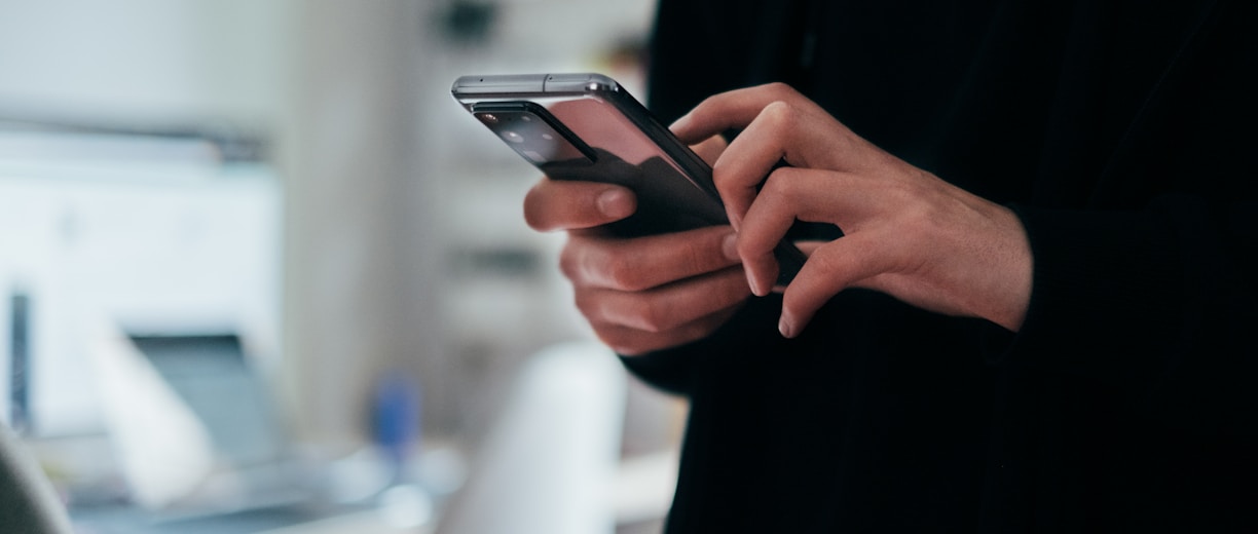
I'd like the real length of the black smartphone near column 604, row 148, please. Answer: Approximately 5.9 inches.
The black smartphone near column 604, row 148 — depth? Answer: The camera is 20.3 inches from the black smartphone near column 604, row 148.
